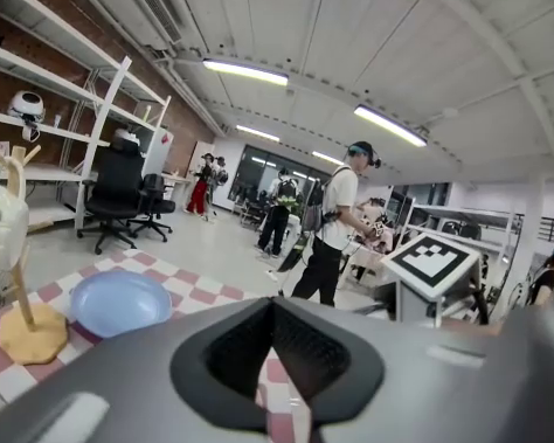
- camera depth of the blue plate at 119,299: 0.34 meters
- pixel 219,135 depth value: 5.02 meters
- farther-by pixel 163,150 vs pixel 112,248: 1.12 meters
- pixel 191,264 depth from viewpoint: 1.88 meters
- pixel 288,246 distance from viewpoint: 3.53 meters
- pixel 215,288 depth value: 0.59 meters
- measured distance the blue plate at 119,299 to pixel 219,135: 5.70 meters
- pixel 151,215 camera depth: 2.08 meters
